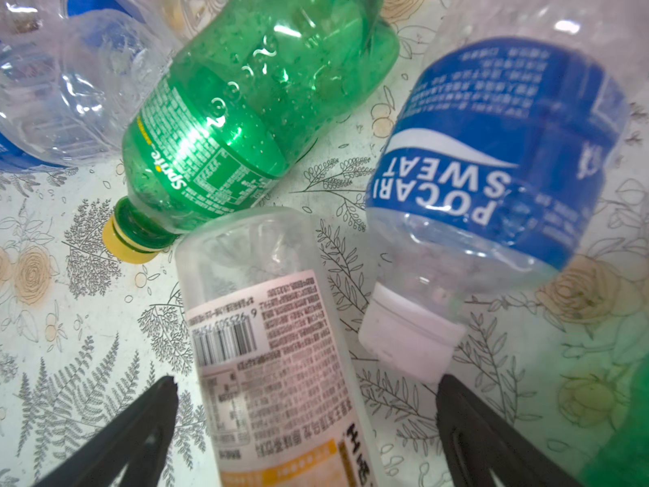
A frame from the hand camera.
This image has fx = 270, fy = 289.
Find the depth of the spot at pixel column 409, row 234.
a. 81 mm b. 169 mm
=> a. 81 mm
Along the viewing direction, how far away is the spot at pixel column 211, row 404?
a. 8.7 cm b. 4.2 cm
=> a. 8.7 cm
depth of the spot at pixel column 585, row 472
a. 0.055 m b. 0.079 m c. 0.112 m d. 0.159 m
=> c. 0.112 m
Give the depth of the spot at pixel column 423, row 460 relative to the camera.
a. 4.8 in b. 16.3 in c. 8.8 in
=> a. 4.8 in
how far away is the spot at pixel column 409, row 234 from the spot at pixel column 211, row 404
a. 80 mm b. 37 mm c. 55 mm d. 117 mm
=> a. 80 mm
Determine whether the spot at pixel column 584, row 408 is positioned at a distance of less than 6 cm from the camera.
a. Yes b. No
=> b. No
